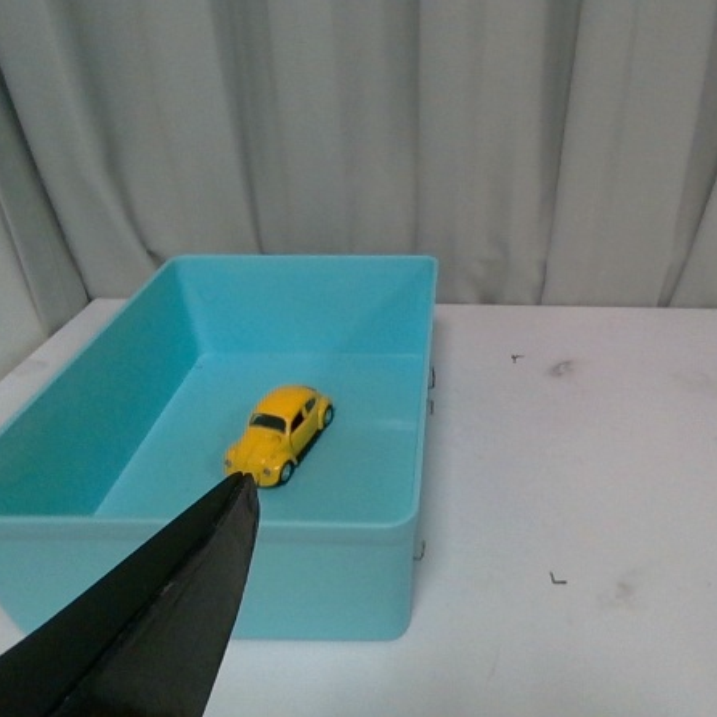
Along where the gripper points, the separation between its tips and the teal bin at (124,438) is twenty-nine centimetres.
The side offset from the fingertips to the car at (290,417) works out to twelve centimetres left.
Relative to the gripper, the teal bin at (124,438) is on the left.
